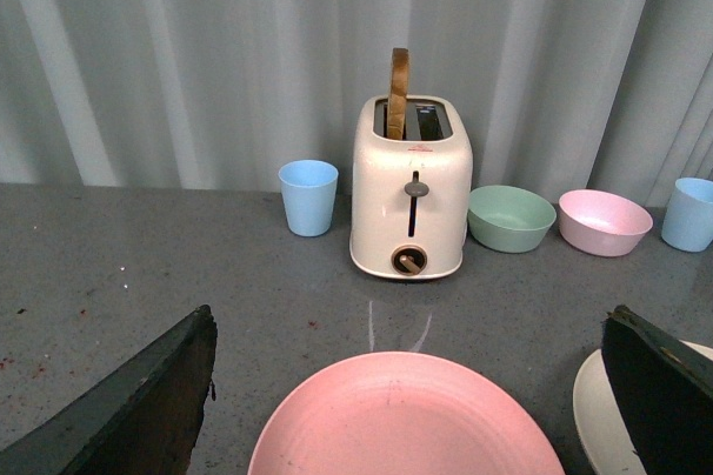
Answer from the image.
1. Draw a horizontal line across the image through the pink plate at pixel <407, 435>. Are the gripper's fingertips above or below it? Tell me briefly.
In the image, the gripper's fingertips are above the pink plate at pixel <407, 435>.
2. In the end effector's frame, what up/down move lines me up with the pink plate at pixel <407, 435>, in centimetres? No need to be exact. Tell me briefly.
The gripper should go 28 centimetres down.
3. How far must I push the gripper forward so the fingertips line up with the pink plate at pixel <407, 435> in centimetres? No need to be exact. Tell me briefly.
17 centimetres in the pointing direction.
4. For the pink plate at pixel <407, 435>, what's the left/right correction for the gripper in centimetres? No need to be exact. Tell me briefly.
Best guess: 3 centimetres to the right.
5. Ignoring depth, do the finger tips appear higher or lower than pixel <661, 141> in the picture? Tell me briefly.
In the picture, the finger tips appear lower than pixel <661, 141>.
